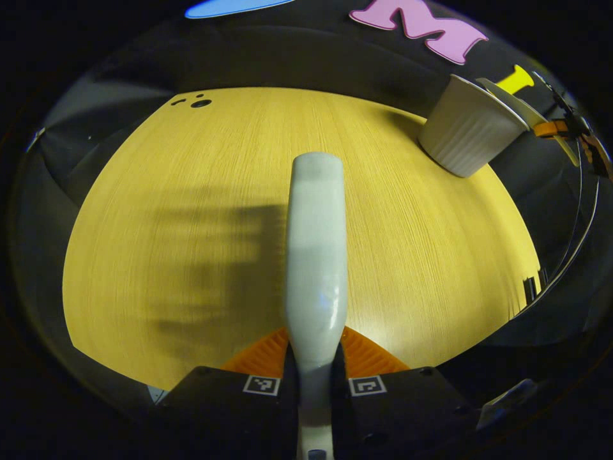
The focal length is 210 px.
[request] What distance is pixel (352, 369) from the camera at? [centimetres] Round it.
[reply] approx. 8 cm
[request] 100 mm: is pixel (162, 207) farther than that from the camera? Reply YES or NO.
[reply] YES
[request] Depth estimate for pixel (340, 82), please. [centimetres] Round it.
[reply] approx. 42 cm
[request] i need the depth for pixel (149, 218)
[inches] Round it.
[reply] approx. 8 in
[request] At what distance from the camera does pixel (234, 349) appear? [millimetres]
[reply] approx. 165 mm
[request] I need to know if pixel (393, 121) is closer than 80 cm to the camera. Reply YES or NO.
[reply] YES
